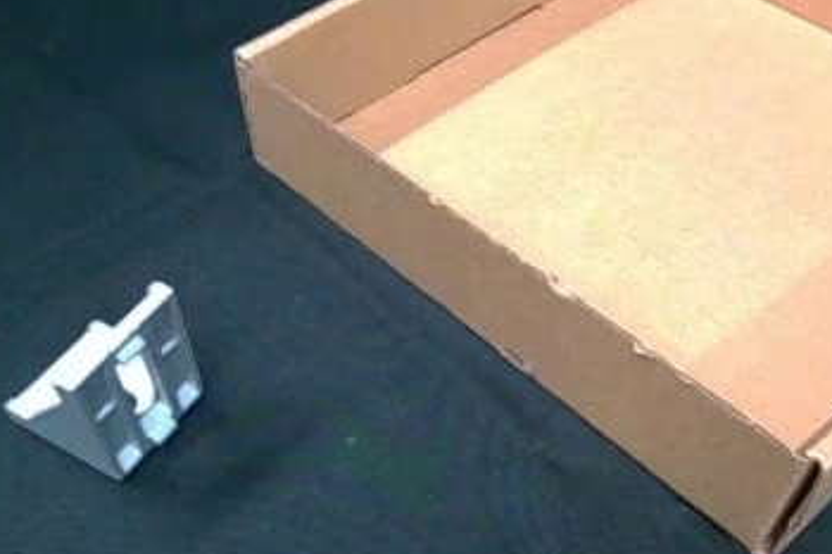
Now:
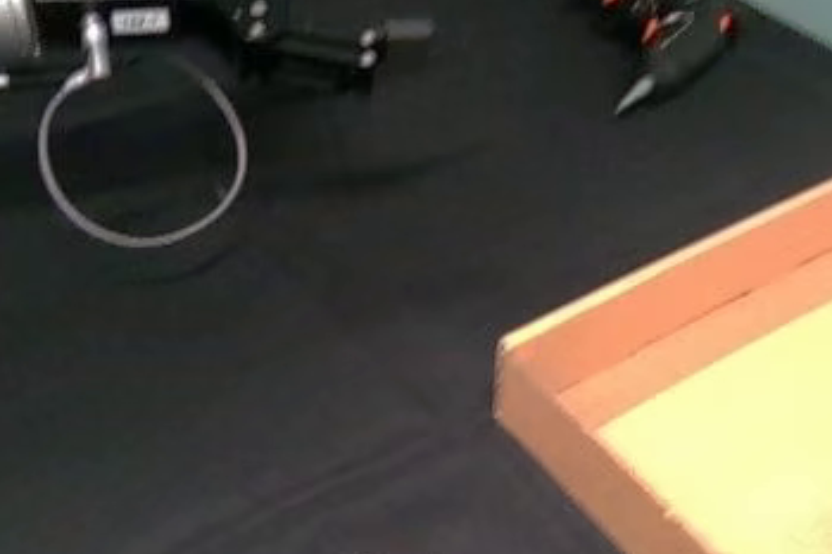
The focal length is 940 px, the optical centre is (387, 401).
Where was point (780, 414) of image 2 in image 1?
[579, 118]
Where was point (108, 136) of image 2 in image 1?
out of view
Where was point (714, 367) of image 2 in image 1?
[504, 81]
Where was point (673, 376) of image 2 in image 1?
[458, 95]
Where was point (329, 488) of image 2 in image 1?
[61, 260]
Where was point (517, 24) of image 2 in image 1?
out of view
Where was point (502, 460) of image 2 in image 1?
[265, 203]
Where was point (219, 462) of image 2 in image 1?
out of view
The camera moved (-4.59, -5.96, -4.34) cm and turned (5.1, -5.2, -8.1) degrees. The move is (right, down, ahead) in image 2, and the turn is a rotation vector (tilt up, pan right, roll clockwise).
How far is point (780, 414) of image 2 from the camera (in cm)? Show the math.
Match in image 1: (579, 118)
Lens distortion: small
Corrected for the turn = (579, 118) rotated by (-5.1, 5.2, 8.1) degrees = (697, 237)
Disparity in y = 237 - 414 = -177 px
Pixels from centre = 237 - 401 = -164 px
Depth = (focal length × move down - pixels from centre × move ahead) / disparity = (940 × (-5.96) - (-164) × (-4.34)) / (-177) = (-5602.4 - 711.76) / (-177) = -6314.16 / (-177) = 35.7 cm
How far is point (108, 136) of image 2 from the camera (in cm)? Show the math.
Match in image 1: out of view, so can't triangulate
Depth ≈ 48.1 cm
